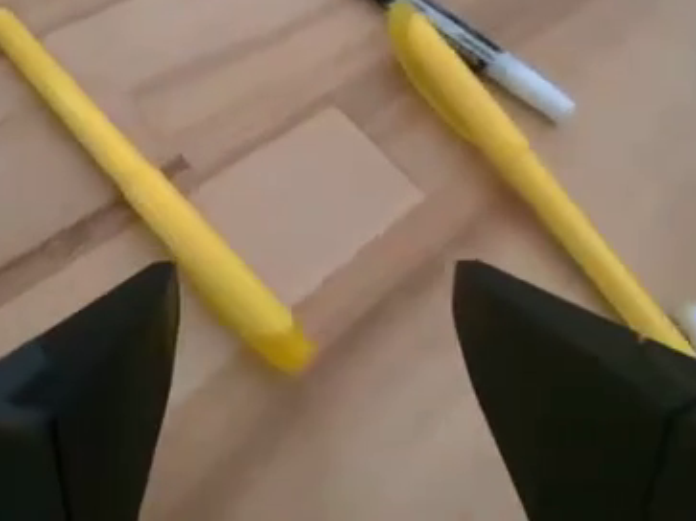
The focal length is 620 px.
If we only count the gripper's forward direction, how far is the yellow marker at (242, 301) from the fingertips?
A. 5 centimetres
B. 3 centimetres
Answer: B
What direction, left or right, puts the gripper in line with the yellow marker at (242, 301)?
A. left
B. right
Answer: A
